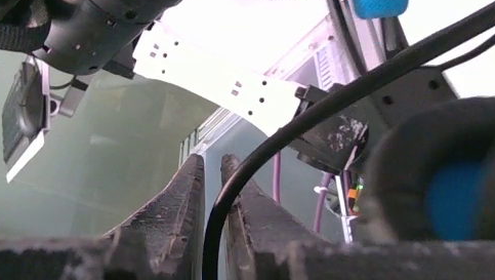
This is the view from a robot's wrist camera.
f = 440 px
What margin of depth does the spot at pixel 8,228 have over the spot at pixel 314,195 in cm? ~101.2 centimetres
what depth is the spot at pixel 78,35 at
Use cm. ~20.3 centimetres
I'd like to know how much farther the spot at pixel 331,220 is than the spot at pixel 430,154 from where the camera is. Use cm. ~41.7 centimetres
